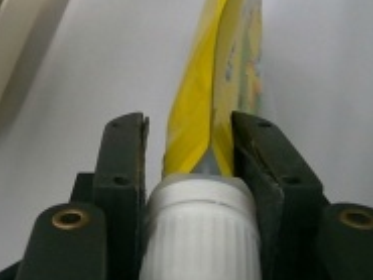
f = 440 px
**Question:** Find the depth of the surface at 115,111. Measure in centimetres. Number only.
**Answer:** 28.3

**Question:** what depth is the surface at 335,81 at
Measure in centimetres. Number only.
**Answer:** 27.2

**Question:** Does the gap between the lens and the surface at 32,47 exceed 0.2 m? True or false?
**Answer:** true

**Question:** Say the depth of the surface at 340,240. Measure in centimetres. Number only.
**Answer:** 6.9

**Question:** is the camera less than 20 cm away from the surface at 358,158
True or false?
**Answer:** false

